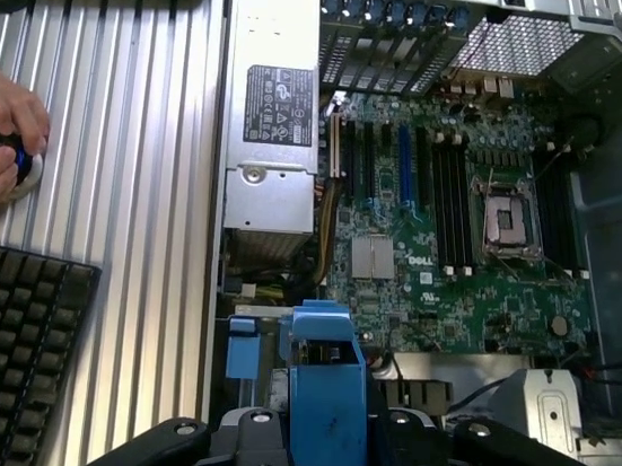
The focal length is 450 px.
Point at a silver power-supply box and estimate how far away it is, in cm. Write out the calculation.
Position in the image: (271, 87)
Opposite edges: (225, 113), (317, 114)
Apparent size = sqrt((317 - 225)**2 + (114 - 113)**2) = 92 px
True size ~ 6.8 cm
Distance = focal length * true size / apparent size = 450 * 6.8 / 92 = 33.3 cm
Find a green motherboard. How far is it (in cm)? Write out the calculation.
Position in the image: (441, 267)
Opposite edges: (453, 353), (463, 105)
Apparent size = sqrt((463 - 453)**2 + (353 - 105)**2) = 248 px
True size ~ 27.8 cm
Distance = focal length * true size / apparent size = 450 * 27.8 / 248 = 50.4 cm
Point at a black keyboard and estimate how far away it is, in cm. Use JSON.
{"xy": [0, 341], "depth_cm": 38.4}
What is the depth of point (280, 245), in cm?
35.2
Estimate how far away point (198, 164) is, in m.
0.487
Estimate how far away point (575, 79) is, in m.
0.473
